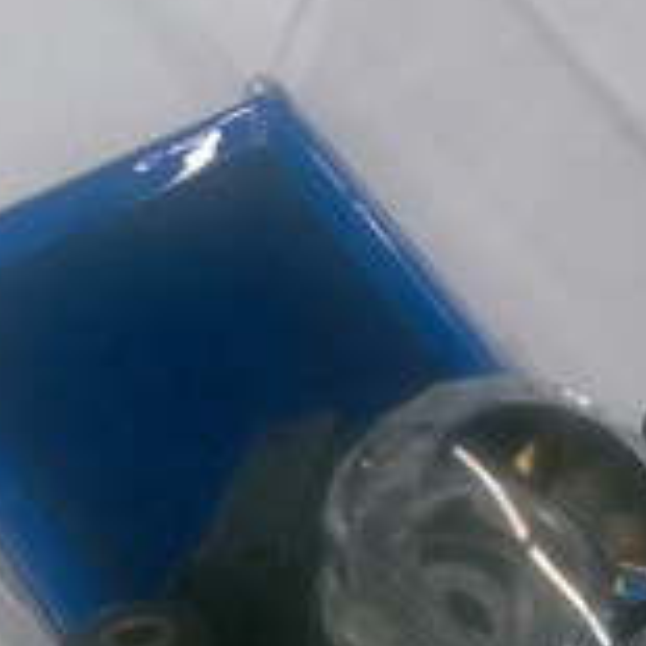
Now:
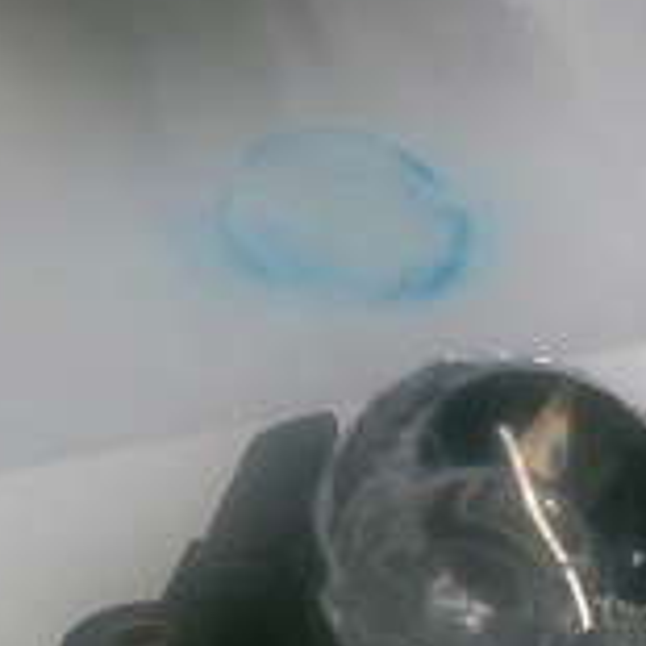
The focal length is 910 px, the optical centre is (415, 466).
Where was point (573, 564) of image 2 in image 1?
moved
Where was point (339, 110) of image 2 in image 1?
out of view
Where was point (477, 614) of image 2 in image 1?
moved
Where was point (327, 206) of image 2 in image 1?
out of view
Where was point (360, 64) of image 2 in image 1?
out of view
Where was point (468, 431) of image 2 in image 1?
moved
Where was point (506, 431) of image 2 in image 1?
moved
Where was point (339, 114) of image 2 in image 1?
out of view
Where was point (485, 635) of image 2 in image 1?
moved
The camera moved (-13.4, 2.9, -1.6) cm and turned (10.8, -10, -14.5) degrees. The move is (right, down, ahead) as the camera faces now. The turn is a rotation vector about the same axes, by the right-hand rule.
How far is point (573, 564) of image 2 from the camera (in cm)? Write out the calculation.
Match in image 1: it moved, so can't triangulate
Depth by eye ≈ 8.2 cm
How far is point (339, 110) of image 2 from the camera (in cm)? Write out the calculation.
Match in image 1: out of view, so can't triangulate
Depth by eye ≈ 18.9 cm
